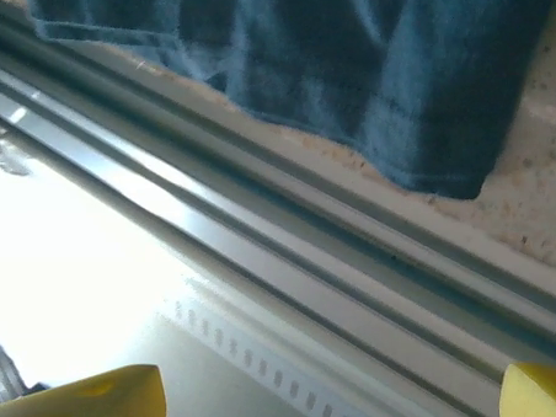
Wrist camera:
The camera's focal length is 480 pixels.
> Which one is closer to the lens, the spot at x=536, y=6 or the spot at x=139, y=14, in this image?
the spot at x=536, y=6
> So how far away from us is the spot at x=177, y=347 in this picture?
approximately 33.9cm
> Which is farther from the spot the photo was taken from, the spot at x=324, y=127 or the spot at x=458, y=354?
the spot at x=458, y=354
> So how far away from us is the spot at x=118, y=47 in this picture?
approximately 21.0cm
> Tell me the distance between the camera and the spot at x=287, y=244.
approximately 21.1cm
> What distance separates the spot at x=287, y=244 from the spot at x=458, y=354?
approximately 8.4cm
